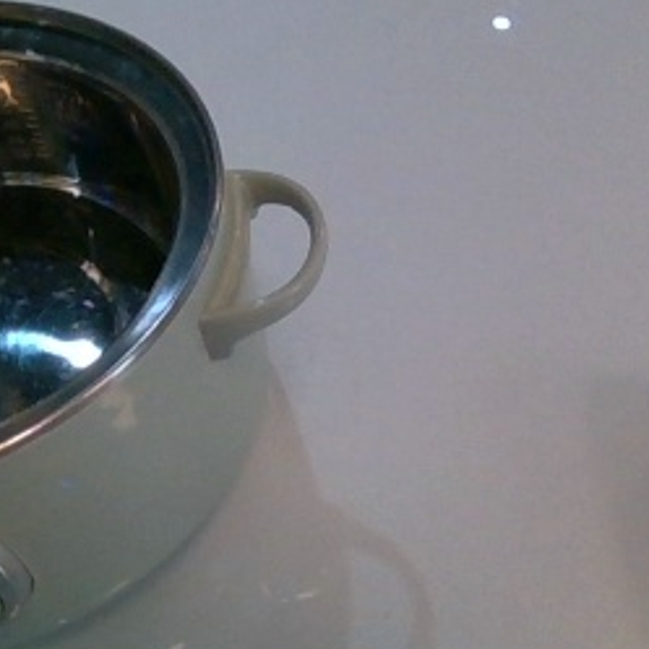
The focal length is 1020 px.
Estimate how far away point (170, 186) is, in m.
0.404
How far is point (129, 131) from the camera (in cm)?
39.9
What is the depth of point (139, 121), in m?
0.400
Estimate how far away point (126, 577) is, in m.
0.393
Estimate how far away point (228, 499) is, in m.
0.430
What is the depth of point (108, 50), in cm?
42.9
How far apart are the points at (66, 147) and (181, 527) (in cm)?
16.9
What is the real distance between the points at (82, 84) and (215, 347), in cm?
14.8
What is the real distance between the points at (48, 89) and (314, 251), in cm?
16.5
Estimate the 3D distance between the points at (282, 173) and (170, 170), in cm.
4.4
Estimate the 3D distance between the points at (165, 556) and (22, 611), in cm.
7.0
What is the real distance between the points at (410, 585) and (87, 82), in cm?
25.4
